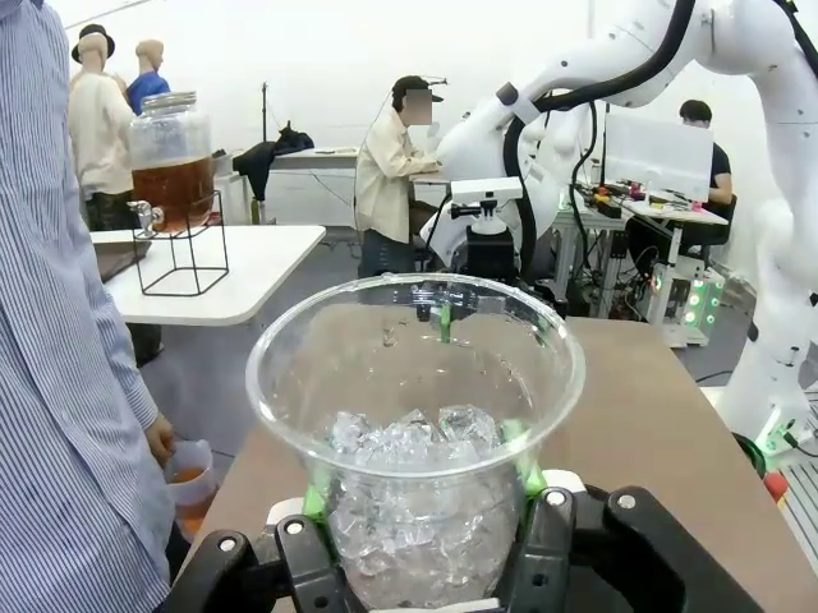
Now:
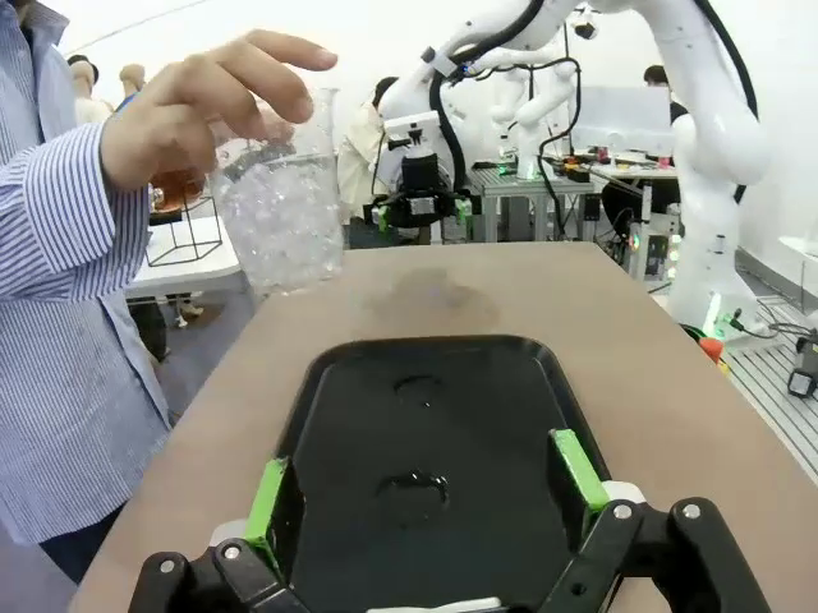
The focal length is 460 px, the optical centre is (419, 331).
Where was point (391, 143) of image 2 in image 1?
[457, 210]
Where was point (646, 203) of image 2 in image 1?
[674, 246]
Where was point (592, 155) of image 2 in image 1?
[622, 186]
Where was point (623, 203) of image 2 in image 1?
[649, 242]
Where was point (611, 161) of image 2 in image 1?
[645, 199]
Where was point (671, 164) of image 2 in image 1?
[704, 207]
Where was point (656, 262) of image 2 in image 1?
[675, 305]
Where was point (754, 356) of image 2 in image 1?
[800, 472]
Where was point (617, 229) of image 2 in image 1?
[640, 267]
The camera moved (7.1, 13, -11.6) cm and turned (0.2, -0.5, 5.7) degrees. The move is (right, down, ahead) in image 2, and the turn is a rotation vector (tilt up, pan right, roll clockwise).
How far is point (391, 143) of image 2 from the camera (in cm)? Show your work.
Same point in image 1: (457, 210)
Lens distortion: too large to triangulate
Depth ≈ 62.7 cm
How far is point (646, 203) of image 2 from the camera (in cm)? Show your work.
Same point in image 1: (674, 246)
Lens distortion: too large to triangulate
Depth ≈ 235.7 cm
